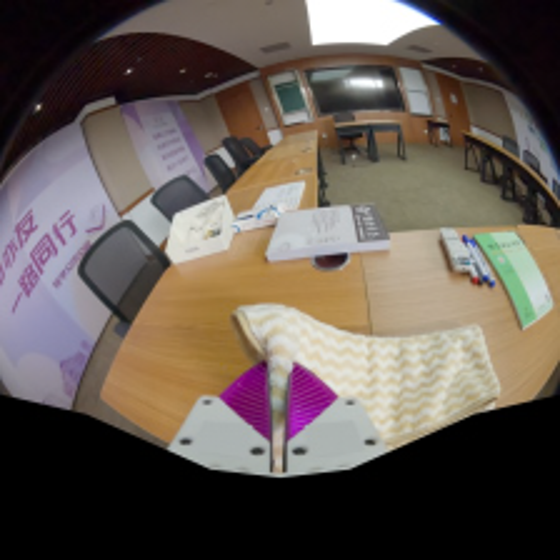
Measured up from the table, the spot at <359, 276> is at zero centimetres.
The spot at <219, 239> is four centimetres above the table.
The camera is thirty centimetres above the table.
